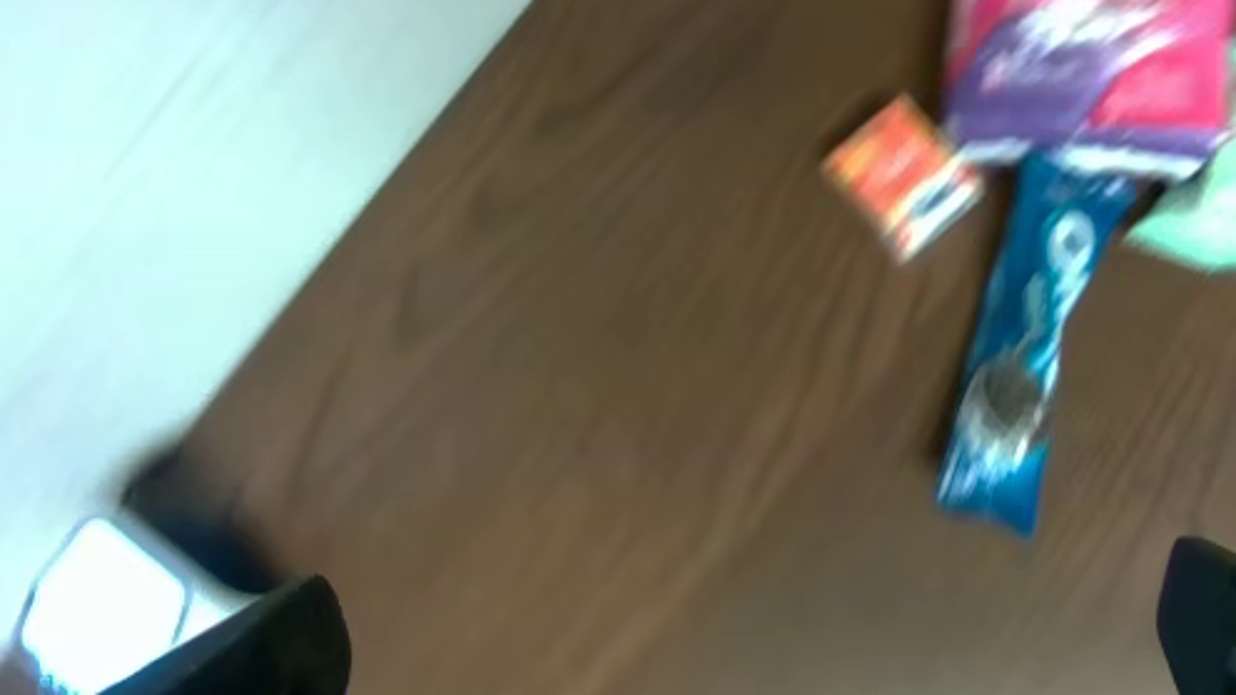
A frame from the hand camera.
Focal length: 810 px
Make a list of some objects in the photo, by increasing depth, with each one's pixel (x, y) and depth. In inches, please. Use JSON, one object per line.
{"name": "blue snack wrapper", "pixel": [1062, 222], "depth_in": 16.6}
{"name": "small orange packet", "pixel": [898, 168], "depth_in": 17.7}

